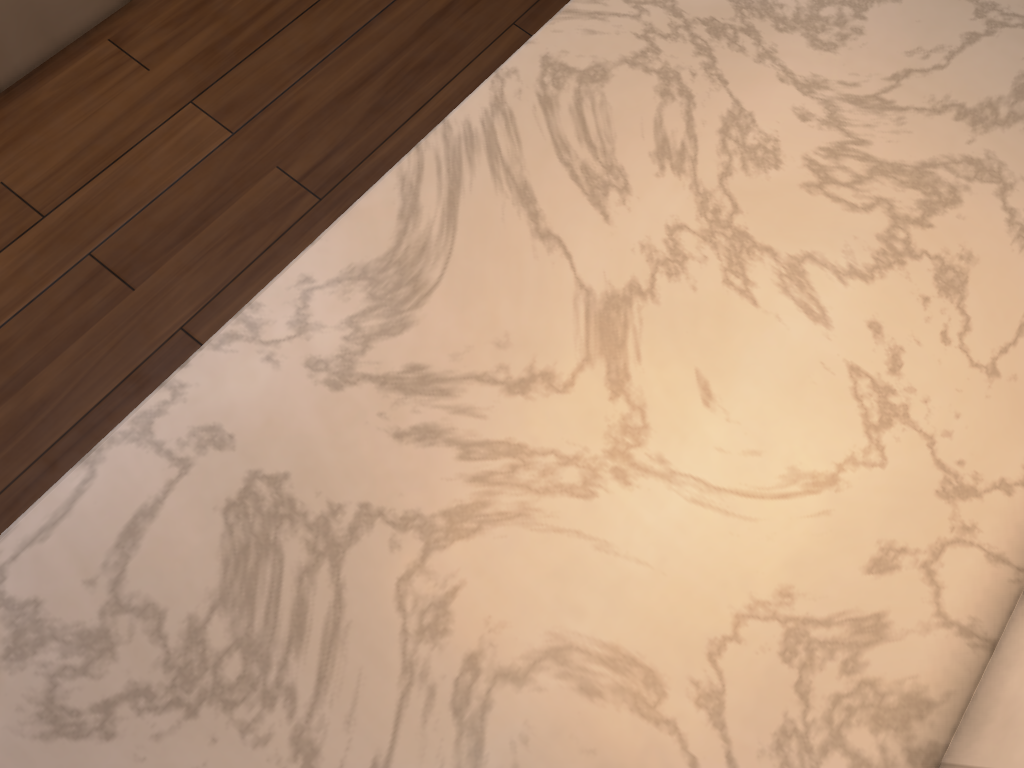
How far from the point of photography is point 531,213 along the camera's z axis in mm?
728

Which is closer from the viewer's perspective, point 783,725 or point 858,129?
point 783,725

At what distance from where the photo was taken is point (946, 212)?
0.780m

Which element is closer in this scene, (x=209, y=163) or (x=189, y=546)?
(x=189, y=546)

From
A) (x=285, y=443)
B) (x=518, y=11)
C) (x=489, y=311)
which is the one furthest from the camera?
(x=518, y=11)

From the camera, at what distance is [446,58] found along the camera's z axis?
6.354 feet

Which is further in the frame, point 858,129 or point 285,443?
point 858,129

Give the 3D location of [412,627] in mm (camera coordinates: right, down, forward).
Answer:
(-73, 178, 587)

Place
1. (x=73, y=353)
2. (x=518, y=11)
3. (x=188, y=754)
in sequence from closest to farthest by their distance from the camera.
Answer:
(x=188, y=754) < (x=73, y=353) < (x=518, y=11)

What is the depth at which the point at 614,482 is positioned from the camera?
0.644 metres

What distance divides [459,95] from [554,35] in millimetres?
1155

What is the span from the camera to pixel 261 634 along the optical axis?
0.574m

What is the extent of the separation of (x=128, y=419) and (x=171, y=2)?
167.1 cm

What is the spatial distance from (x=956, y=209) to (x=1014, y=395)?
0.193 metres

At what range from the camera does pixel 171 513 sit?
59.7cm

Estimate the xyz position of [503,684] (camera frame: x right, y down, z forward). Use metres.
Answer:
(-0.006, 0.217, 0.579)

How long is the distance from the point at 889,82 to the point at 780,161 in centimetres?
17.1

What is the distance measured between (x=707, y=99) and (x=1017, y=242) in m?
0.329

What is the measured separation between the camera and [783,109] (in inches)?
31.68

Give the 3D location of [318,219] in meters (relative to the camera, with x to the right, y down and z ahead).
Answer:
(-0.419, -0.356, 1.738)

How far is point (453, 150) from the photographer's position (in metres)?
0.743

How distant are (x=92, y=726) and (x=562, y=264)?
1.639 ft

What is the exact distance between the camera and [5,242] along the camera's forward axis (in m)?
1.639
